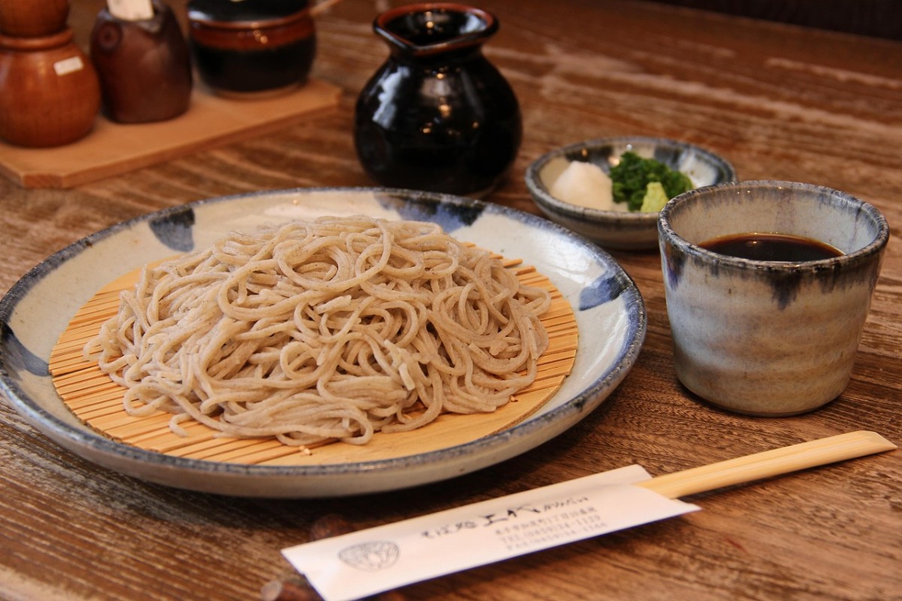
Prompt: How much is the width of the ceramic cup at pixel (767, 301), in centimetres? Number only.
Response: 8.0

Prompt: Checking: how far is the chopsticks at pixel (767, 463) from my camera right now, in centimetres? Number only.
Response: 47.6

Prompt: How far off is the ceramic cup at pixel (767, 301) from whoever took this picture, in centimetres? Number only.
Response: 48.3

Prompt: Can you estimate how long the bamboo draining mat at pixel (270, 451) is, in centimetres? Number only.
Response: 16.8

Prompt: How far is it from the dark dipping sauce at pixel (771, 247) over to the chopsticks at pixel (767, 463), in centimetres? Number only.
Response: 8.9

